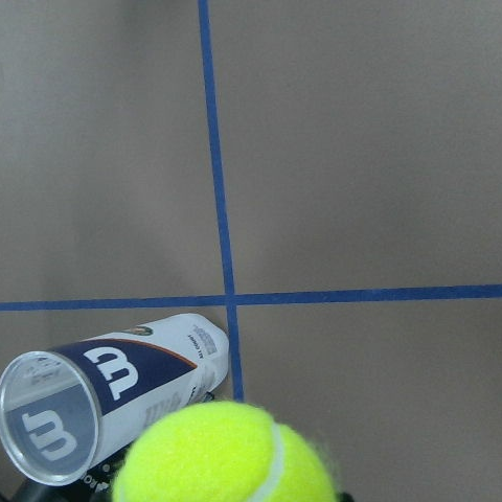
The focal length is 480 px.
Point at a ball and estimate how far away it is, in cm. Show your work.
Position in the image: (218, 450)
Opposite edges: (128, 451), (315, 451)
Apparent size = 315 − 128 = 187 px
Physical size ≈ 5.8 cm
Distance from the camera = focal length × physical size / apparent size = 480 × 5.8 / 187 = 14.9 cm
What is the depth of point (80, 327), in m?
0.53
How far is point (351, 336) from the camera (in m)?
0.40
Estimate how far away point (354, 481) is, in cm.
39.9
